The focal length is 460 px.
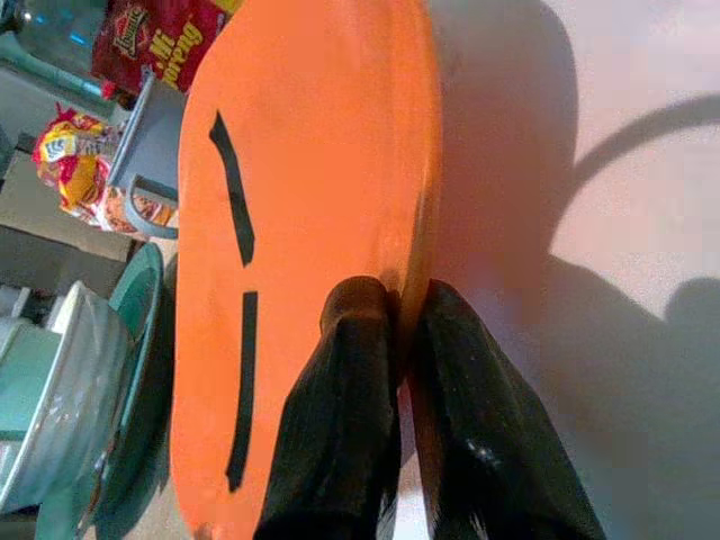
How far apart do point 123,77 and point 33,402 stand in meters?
0.248

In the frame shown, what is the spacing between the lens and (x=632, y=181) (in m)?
0.090

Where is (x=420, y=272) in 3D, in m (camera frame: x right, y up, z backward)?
(0.011, -0.001, -0.083)

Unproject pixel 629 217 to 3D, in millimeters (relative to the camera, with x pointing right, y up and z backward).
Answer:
(52, 9, -89)

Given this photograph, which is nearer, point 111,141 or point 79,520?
point 79,520

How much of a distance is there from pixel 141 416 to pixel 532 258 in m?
0.274

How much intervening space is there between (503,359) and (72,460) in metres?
0.316

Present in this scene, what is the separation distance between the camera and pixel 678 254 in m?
0.081

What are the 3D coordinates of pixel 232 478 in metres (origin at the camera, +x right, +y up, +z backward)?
(-0.049, -0.081, -0.173)

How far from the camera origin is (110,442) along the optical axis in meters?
0.284

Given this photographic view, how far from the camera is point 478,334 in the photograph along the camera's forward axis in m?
0.074

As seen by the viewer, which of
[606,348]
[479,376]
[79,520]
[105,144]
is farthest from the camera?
[105,144]

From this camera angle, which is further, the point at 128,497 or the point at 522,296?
the point at 128,497

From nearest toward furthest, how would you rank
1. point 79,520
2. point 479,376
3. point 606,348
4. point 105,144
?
point 479,376 → point 606,348 → point 79,520 → point 105,144

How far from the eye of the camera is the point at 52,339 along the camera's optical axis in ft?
1.075

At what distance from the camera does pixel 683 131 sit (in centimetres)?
8.5

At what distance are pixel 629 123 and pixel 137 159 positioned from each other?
261 mm

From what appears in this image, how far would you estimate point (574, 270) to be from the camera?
0.094 metres

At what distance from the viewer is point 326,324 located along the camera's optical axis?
3.13 inches

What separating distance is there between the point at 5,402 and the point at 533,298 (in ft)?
1.076

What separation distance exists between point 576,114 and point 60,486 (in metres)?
0.349

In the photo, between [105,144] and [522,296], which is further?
[105,144]

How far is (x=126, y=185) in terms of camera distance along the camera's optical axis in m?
0.275
